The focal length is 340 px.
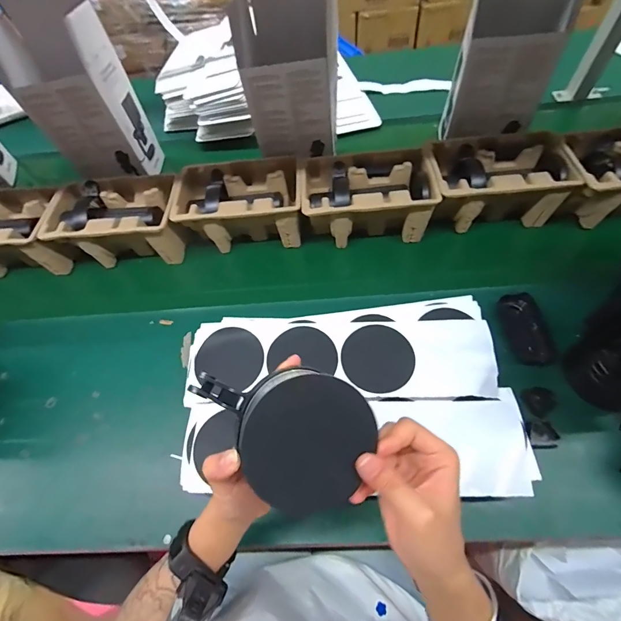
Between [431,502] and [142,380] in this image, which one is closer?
[431,502]

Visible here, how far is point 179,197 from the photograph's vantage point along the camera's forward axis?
1.975 feet

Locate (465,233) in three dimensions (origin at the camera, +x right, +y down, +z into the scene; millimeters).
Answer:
(289, -144, 635)

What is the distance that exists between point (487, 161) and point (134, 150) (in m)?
0.69

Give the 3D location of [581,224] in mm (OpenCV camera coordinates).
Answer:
(487, -154, 611)

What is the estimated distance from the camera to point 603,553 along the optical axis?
2.059ft

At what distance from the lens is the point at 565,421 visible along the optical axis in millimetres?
448

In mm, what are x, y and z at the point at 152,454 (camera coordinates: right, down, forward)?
(-222, 203, 479)

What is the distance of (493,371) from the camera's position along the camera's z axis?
1.418 feet

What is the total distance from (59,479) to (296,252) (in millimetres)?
509

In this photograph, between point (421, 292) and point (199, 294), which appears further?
point (199, 294)

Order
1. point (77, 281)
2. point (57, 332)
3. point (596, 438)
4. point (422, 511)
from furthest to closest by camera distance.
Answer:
point (77, 281)
point (57, 332)
point (596, 438)
point (422, 511)

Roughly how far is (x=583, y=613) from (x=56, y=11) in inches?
51.66

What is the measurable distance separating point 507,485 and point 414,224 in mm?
411

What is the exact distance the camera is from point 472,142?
59.9 centimetres

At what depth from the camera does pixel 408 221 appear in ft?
1.96

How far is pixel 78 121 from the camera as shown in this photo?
2.157ft

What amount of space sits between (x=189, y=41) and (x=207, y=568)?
1.28m

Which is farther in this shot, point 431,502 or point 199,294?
point 199,294

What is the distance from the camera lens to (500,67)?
0.57 meters

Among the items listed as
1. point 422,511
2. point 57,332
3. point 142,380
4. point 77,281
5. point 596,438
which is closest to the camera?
point 422,511

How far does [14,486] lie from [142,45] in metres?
1.92

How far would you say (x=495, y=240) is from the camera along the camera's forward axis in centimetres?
62.2
